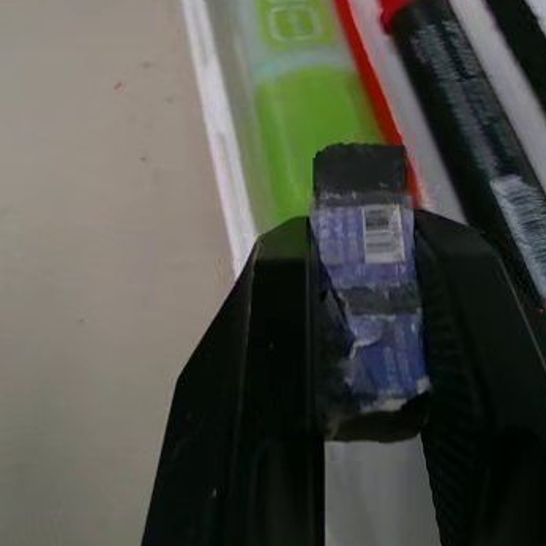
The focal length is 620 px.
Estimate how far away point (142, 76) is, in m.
0.165
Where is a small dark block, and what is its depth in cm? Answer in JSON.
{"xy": [366, 278], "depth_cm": 7.9}
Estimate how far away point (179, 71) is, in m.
0.166
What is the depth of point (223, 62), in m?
0.158
